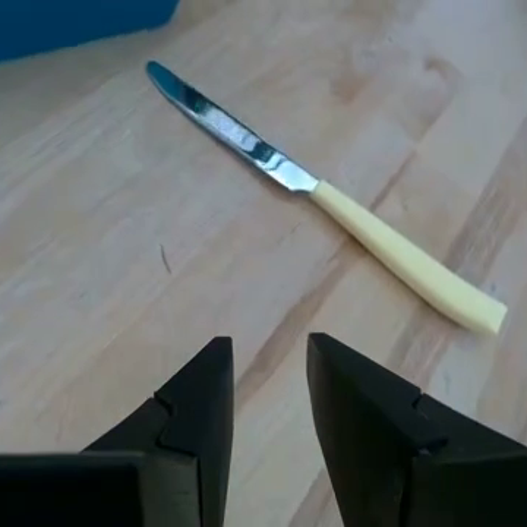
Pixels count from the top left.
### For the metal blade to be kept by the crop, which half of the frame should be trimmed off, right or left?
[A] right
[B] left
A

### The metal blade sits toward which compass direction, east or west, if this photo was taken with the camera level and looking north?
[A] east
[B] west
B

